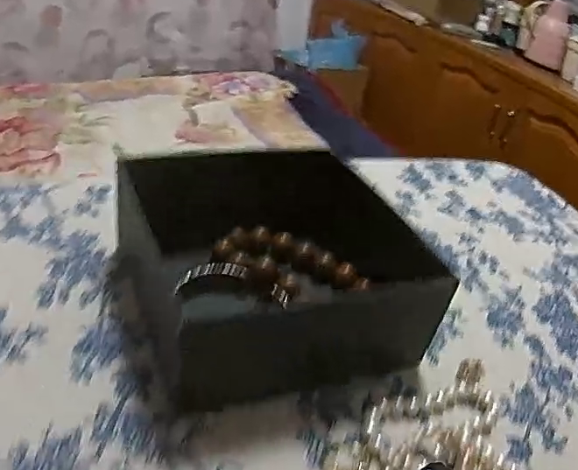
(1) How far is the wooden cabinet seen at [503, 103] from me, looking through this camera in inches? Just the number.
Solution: 60.0
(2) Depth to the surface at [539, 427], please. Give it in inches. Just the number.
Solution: 9.6
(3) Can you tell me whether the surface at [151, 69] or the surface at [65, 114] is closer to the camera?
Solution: surface at [65, 114]
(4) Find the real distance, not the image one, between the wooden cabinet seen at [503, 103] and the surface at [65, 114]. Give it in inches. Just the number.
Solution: 48.2
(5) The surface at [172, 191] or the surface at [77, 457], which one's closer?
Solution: surface at [77, 457]
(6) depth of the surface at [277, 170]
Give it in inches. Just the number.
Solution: 12.3
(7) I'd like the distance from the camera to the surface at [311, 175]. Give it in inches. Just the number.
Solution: 12.7
